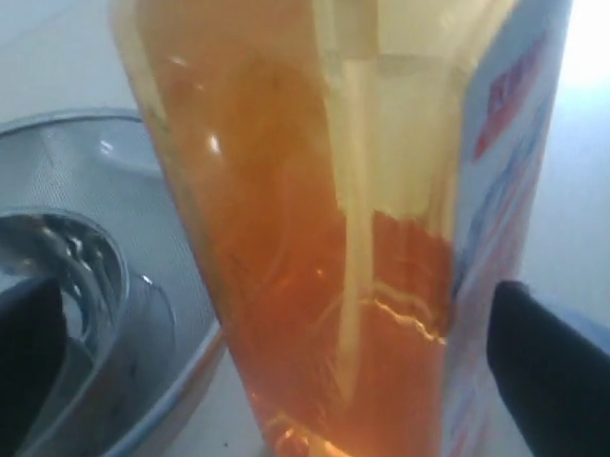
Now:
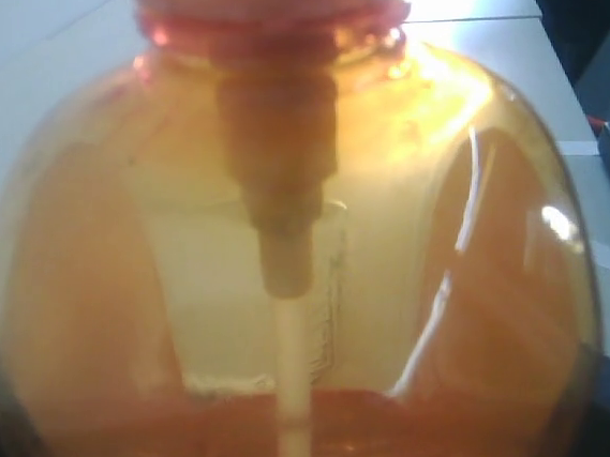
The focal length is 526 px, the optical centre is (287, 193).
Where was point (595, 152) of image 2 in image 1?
out of view
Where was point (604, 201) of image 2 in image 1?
out of view
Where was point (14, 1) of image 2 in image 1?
out of view
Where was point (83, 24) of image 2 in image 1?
out of view
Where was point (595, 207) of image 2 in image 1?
out of view
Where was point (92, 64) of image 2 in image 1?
out of view
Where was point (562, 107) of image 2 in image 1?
out of view
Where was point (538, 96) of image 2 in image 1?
out of view
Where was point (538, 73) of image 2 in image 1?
out of view
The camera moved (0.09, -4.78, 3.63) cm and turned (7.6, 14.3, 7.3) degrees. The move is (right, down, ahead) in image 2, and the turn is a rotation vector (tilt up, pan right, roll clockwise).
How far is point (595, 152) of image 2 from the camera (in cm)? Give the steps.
In image 1: out of view, so can't triangulate
Depth: about 38.7 cm
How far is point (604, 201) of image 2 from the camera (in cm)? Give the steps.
In image 1: out of view, so can't triangulate
Depth: about 34.3 cm
